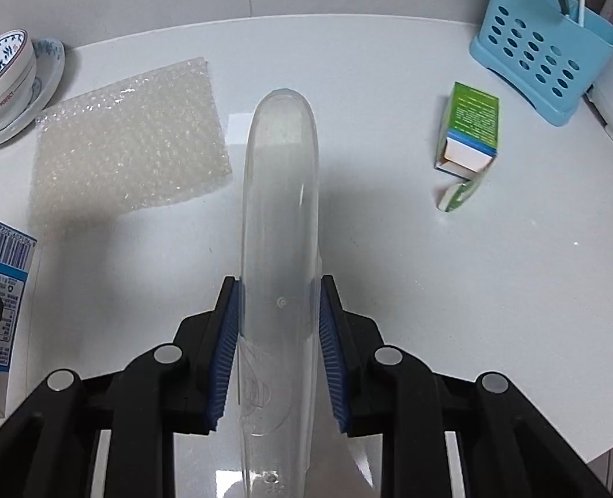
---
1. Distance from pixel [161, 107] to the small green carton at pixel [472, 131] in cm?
About 29.7 cm apart.
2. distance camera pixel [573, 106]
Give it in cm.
Roughly 30.3 cm.
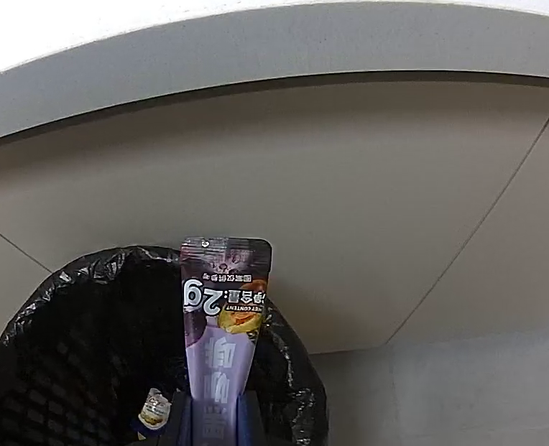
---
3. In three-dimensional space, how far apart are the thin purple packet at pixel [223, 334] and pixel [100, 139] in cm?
15.1 cm
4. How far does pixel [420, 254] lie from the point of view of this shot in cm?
About 40.7 cm from the camera.
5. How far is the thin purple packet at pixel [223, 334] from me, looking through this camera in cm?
The camera is 12.2 cm from the thin purple packet at pixel [223, 334].
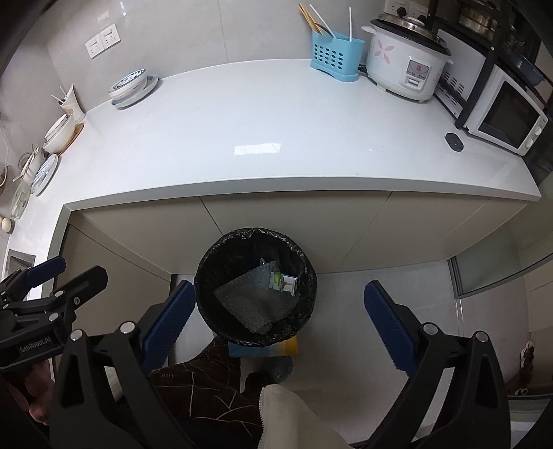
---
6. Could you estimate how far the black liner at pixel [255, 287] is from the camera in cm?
Roughly 59.1 cm from the viewpoint.
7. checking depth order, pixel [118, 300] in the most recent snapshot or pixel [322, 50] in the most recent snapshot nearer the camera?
Pixel [322, 50] in the most recent snapshot is the nearer one.
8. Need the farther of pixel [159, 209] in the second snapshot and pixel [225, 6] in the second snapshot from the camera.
Pixel [159, 209] in the second snapshot is deeper.
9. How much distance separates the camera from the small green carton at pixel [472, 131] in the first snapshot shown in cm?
26.0 cm, roughly.
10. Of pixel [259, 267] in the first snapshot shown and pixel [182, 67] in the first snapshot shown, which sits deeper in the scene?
Looks like pixel [182, 67] in the first snapshot shown.
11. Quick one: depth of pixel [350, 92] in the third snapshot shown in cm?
45.8 cm or so.
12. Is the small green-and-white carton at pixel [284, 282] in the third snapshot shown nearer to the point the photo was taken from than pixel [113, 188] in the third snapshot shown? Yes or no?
No.
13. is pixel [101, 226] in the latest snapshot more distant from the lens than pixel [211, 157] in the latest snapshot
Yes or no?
Yes.
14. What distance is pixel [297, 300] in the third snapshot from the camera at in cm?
Pixel [297, 300] in the third snapshot sits about 55.7 cm away.
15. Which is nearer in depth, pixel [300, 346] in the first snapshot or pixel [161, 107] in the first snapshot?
Pixel [300, 346] in the first snapshot is closer to the camera.
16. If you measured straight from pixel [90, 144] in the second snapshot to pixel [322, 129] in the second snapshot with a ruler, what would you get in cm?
Around 12.6 cm, point to point.
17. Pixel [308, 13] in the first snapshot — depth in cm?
Roughly 38.2 cm from the viewpoint.
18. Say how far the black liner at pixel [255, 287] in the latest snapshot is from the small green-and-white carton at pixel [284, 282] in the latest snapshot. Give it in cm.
Roughly 9.4 cm.
